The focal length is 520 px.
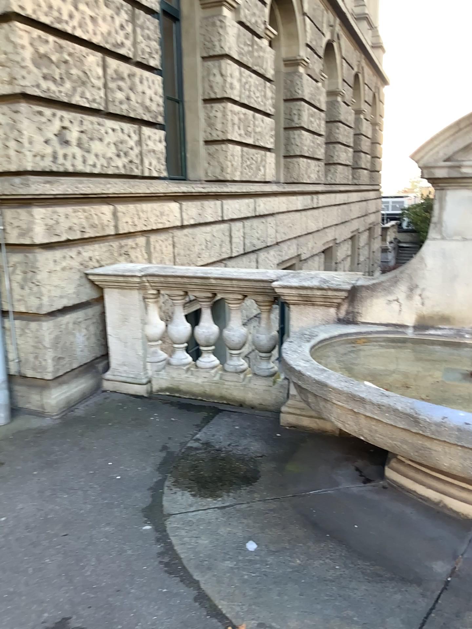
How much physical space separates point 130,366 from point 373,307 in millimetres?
2096

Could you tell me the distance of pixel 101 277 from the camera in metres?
4.20

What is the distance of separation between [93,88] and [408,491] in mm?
3743

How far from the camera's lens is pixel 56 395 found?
13.0 feet

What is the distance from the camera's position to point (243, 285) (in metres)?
3.87

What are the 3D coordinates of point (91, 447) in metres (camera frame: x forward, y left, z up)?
(3.47, 0.96, -0.93)

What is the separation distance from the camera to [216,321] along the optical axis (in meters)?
4.13

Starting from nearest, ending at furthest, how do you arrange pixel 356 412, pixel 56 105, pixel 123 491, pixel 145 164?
1. pixel 356 412
2. pixel 123 491
3. pixel 56 105
4. pixel 145 164

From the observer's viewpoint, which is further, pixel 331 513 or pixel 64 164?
pixel 64 164

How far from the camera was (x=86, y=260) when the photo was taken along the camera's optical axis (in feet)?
14.1

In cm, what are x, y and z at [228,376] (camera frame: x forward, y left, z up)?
(414, 5, -54)

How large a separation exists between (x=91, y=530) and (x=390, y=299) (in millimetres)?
2206

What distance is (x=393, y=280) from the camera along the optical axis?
3334 mm

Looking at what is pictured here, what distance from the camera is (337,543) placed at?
2.50 m

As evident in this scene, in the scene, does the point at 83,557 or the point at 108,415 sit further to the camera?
the point at 108,415

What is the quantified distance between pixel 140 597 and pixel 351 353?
2.15 meters

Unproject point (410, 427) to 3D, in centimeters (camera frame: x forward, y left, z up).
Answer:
(214, -72, -49)

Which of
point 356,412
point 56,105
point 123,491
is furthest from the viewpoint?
point 56,105

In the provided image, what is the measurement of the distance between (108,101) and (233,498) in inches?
133

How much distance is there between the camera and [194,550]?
245cm

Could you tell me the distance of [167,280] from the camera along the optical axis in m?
4.11

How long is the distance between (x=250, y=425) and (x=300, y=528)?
3.99ft

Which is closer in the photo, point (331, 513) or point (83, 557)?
point (83, 557)
